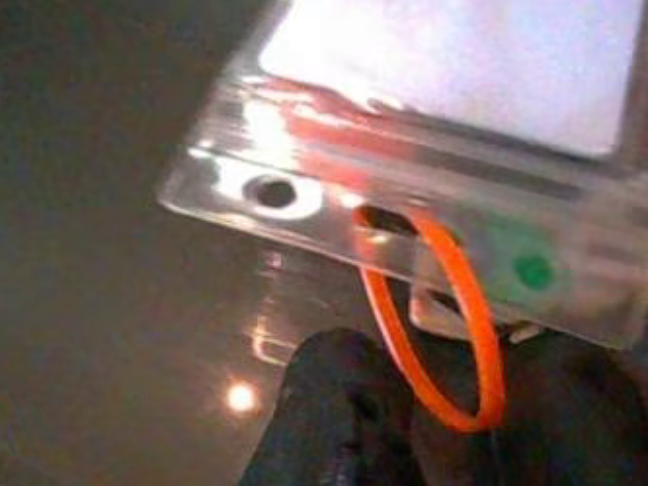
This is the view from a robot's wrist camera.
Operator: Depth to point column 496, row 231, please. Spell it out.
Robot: four inches
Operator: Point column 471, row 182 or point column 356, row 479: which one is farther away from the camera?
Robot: point column 471, row 182
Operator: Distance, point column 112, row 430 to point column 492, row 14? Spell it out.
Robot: three inches
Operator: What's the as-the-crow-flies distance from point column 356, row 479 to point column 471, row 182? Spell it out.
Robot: two inches
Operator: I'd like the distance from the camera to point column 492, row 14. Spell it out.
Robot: five inches
